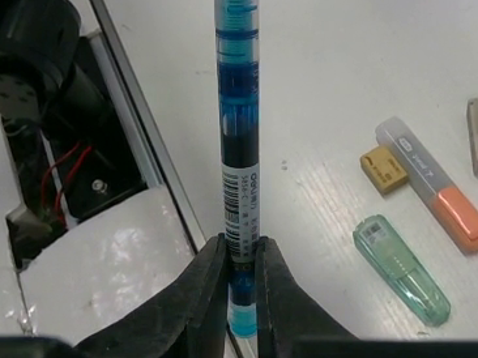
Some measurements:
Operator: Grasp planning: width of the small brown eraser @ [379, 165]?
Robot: 0.024 m
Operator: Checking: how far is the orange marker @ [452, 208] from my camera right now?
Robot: 0.353 m
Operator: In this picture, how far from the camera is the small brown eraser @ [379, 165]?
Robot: 0.384 m
